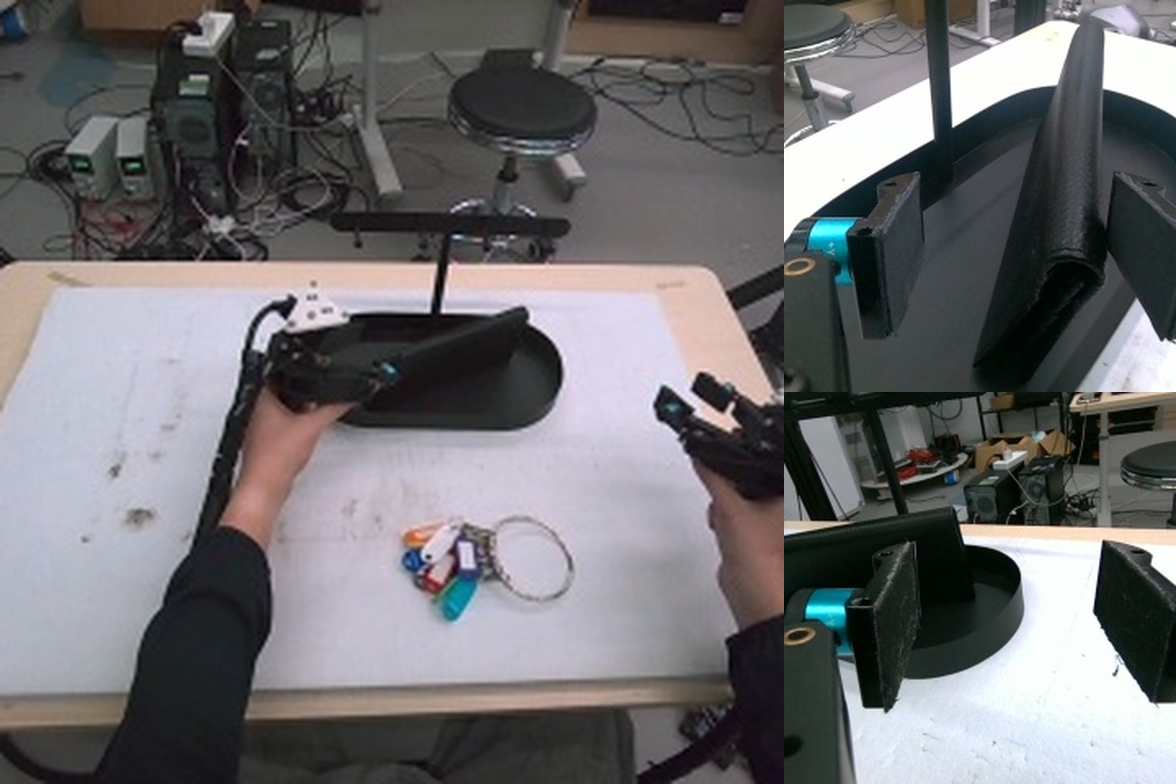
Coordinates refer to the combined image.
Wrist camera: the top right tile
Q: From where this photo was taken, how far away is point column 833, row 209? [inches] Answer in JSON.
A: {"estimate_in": 8}
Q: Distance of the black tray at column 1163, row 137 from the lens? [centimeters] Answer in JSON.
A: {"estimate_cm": 27}
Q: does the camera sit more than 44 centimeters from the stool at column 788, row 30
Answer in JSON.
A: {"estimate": true}
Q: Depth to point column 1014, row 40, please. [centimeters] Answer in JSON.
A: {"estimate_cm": 50}
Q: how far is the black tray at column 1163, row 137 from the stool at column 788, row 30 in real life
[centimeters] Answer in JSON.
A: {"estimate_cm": 89}
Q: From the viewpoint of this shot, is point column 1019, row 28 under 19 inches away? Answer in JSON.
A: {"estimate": false}
